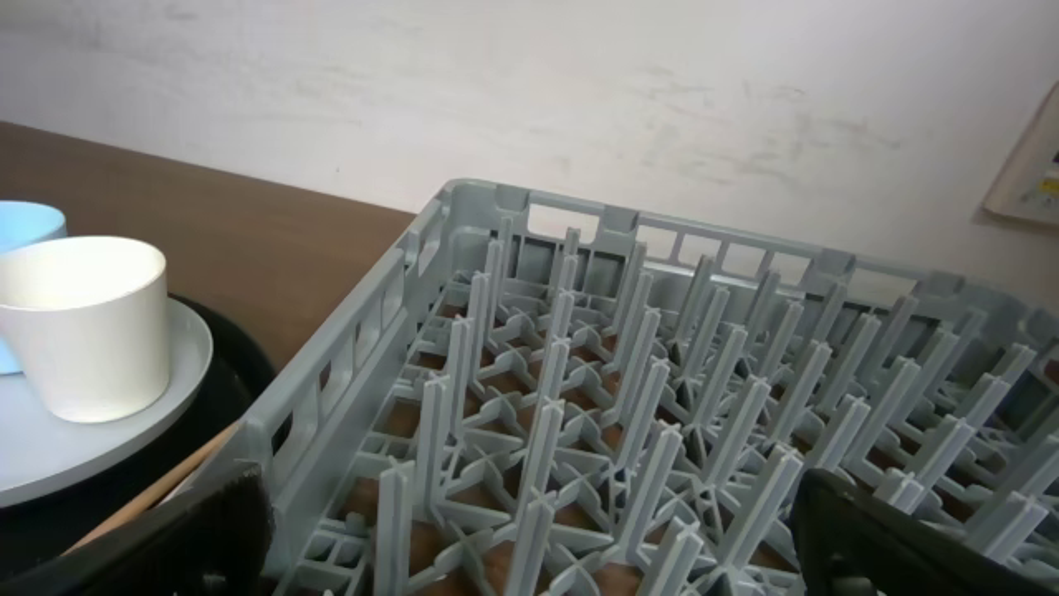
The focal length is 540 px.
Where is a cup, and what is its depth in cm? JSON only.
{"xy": [83, 283], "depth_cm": 30.2}
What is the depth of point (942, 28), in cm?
46.6
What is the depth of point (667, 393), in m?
0.383
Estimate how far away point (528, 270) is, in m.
0.495
